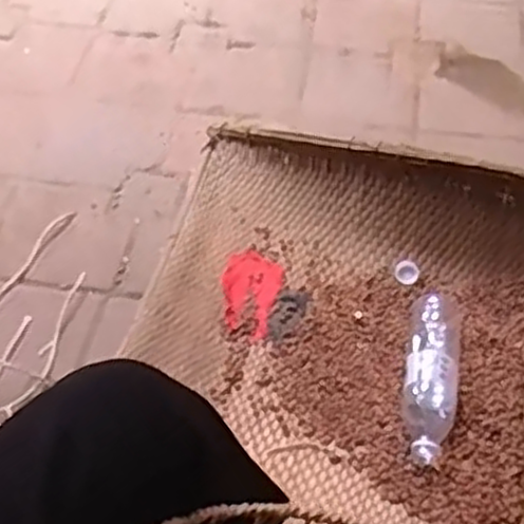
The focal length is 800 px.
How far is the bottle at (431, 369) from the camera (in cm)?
97.9
